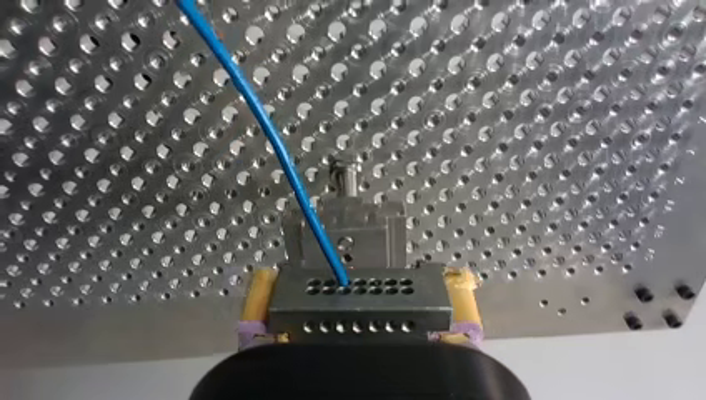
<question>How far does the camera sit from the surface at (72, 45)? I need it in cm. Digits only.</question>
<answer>25.5</answer>
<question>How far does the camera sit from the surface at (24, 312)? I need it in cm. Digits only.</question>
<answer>36.3</answer>
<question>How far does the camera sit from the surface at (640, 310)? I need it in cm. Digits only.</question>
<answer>38.5</answer>
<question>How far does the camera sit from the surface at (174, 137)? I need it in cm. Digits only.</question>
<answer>28.8</answer>
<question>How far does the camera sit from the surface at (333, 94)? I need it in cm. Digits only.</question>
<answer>27.5</answer>
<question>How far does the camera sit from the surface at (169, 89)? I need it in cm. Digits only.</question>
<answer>27.1</answer>
